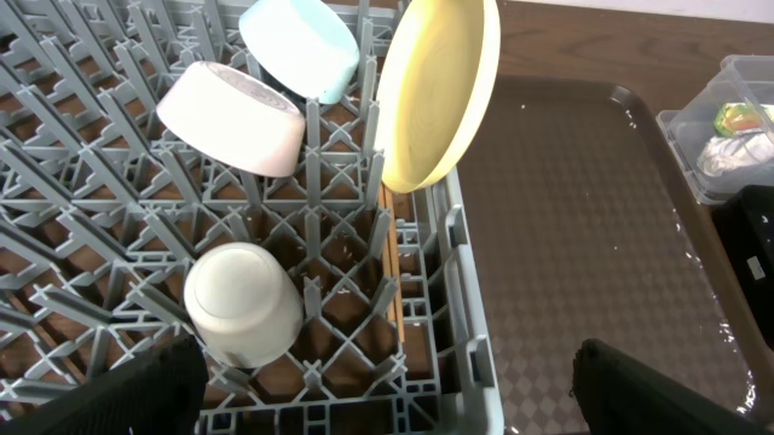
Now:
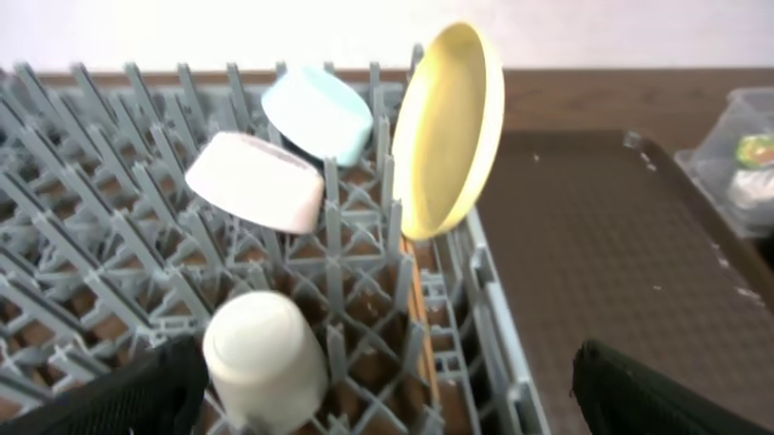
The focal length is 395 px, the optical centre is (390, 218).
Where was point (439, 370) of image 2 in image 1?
[406, 314]
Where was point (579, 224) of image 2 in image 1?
[555, 180]
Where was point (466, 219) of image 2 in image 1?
[446, 176]
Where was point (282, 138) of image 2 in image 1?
[261, 69]
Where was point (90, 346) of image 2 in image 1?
[68, 278]
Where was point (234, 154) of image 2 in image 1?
[208, 91]
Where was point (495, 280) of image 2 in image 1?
[467, 242]
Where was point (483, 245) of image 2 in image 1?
[459, 206]
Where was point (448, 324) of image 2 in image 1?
[418, 272]
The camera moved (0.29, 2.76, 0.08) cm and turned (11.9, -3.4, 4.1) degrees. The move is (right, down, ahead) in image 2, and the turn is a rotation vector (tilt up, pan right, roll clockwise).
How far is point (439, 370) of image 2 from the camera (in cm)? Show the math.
In image 1: (406, 314)
Lens distortion: small
Without the rotation = (406, 314) rotated by (-11.9, 3.4, -4.1) degrees = (442, 405)
Shift in y = 405 - 370 = 35 px
Pixels from centre = 405 - 218 = 187 px
Depth = (focal length * move down - pixels from centre * move ahead) / shift = (395 * 2.76 - 187 * 0.08) / 35 = (1090.2 - 14.96) / 35 = 1075.24 / 35 = 30.7 cm
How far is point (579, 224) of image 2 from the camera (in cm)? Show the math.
In image 1: (555, 180)
Lens distortion: small
Without the rotation = (555, 180) rotated by (-11.9, 3.4, -4.1) degrees = (583, 249)
Shift in y = 249 - 224 = 25 px
Pixels from centre = 249 - 218 = 31 px
Depth = (focal length * move down - pixels from centre * move ahead) / shift = (395 * 2.76 - 31 * 0.08) / 25 = (1090.2 - 2.48) / 25 = 1087.72 / 25 = 43.5 cm
